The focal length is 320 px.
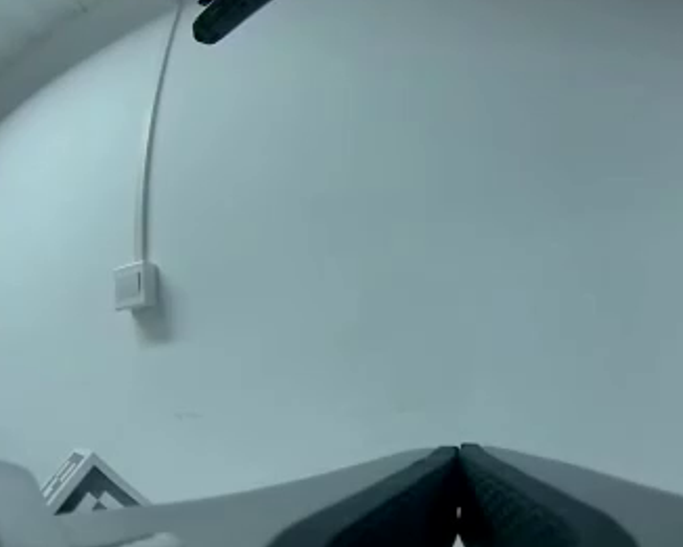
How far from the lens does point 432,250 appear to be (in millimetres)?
557

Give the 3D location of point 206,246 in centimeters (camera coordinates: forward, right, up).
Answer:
(66.3, -27.3, 5.4)

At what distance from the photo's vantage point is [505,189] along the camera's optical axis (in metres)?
0.542

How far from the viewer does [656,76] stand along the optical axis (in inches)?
19.34

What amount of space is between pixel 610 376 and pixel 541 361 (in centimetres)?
15.7

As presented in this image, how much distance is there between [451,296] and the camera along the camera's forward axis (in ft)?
1.758

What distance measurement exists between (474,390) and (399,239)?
1.006 feet

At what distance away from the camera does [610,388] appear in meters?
0.432

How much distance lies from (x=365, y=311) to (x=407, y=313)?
0.245 ft

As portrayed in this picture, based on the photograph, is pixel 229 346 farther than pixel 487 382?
Yes

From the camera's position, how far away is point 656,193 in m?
0.457

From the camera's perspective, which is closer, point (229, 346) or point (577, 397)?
point (577, 397)

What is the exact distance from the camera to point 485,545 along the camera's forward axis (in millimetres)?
72

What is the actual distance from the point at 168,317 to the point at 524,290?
0.704 meters

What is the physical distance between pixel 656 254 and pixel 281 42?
3.300 feet

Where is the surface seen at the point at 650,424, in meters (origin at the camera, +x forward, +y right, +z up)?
(0.393, 0.596, -0.319)

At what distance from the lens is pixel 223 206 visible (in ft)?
2.195

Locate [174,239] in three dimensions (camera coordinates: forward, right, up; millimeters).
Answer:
(686, -353, 69)

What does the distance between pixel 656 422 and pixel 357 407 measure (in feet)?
2.037

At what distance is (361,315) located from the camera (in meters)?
0.569

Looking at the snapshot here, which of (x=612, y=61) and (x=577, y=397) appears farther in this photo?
(x=612, y=61)
